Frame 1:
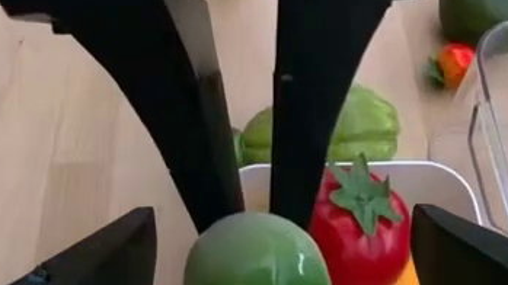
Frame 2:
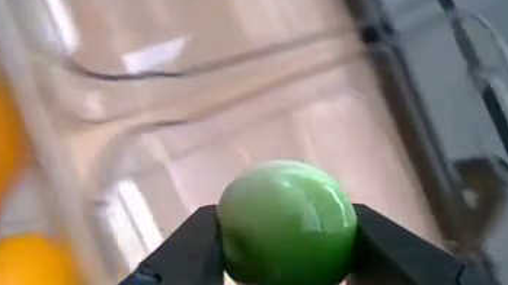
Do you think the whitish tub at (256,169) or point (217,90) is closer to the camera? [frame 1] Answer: Point (217,90), I think.
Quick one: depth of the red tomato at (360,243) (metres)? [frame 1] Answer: 0.22 m from the camera.
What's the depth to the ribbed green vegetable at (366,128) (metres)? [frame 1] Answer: Somewhere near 0.30 m.
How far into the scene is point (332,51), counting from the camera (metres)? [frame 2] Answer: Depth: 0.37 m.
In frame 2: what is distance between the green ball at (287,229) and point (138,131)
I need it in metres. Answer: Around 0.22 m.
